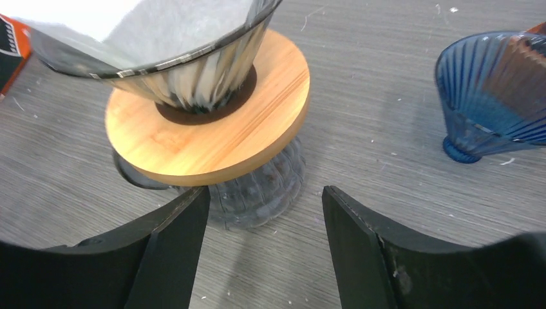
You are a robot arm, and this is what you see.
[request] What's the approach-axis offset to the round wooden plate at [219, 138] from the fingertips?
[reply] 1.5 centimetres.
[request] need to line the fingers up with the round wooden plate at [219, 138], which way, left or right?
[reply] Left.
